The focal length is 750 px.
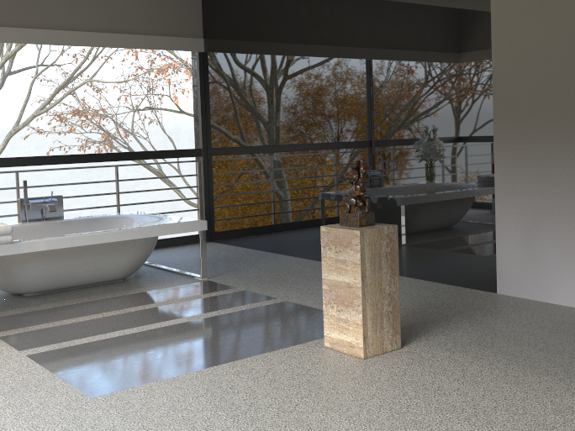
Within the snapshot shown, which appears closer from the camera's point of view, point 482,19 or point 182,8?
point 482,19

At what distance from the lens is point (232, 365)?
13.3 feet

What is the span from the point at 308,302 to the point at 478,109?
74.3 inches

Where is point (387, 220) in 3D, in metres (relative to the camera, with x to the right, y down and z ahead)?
(0.84, 0.04, 6.32)

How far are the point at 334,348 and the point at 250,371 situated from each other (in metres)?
0.55

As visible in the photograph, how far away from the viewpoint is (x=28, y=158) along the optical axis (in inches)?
289

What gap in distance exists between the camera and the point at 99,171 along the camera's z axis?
30.9 ft

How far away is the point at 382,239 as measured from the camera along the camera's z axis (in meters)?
4.07

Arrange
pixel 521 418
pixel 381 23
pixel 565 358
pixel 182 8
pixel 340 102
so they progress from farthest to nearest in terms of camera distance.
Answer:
pixel 182 8, pixel 340 102, pixel 381 23, pixel 565 358, pixel 521 418

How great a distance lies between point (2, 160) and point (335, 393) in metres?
4.89

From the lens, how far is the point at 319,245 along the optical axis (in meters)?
7.08

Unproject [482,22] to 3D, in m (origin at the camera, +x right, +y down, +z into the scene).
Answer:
(1.42, -1.41, 5.33)

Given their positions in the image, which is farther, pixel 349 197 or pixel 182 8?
pixel 182 8

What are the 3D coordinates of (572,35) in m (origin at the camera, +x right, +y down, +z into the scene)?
(1.86, -1.17, 4.77)

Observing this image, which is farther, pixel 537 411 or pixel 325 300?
pixel 325 300

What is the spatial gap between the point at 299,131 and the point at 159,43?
2.07 meters

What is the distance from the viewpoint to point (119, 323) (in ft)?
16.5

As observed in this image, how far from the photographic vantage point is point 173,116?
10281 mm

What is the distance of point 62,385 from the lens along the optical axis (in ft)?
12.6

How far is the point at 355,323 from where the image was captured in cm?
407

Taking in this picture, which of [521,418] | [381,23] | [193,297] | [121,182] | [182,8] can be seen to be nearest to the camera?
[521,418]

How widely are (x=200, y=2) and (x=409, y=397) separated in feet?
19.9

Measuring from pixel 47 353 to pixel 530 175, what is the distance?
3.35 metres
